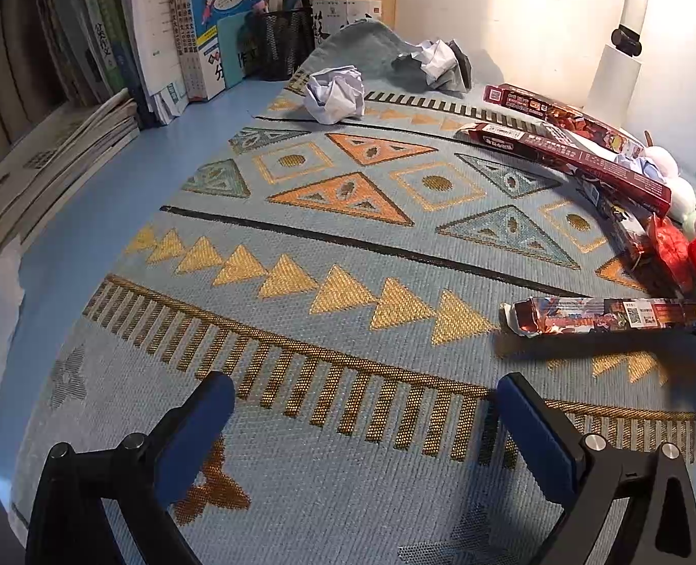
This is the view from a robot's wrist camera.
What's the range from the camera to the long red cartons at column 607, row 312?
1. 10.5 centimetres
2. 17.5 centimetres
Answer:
1.
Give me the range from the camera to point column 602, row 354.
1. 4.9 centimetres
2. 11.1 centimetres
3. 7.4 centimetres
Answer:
2.
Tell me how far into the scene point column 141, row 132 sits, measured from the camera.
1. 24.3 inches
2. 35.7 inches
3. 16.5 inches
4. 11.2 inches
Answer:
4.
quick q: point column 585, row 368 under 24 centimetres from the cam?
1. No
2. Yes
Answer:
2.
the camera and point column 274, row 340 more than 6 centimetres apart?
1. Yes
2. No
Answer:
1.
